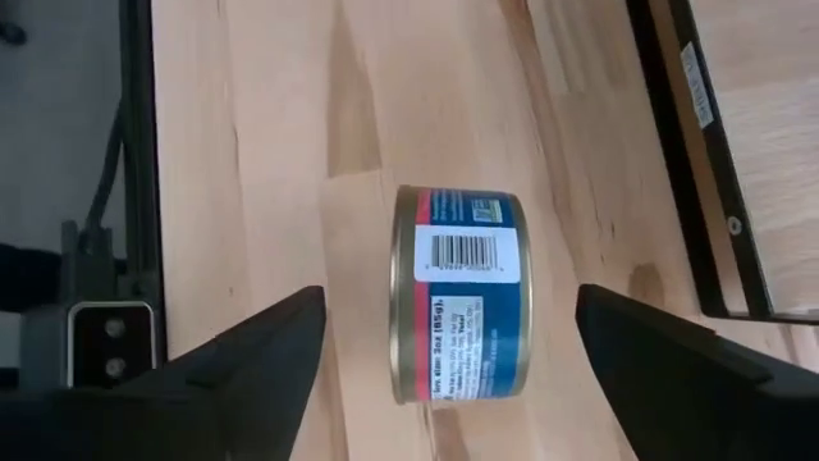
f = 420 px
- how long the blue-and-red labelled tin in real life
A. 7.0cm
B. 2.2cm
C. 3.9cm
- A
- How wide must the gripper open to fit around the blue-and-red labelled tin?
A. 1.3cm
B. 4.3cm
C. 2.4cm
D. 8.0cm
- B
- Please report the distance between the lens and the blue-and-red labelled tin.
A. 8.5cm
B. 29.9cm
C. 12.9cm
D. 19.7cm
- C
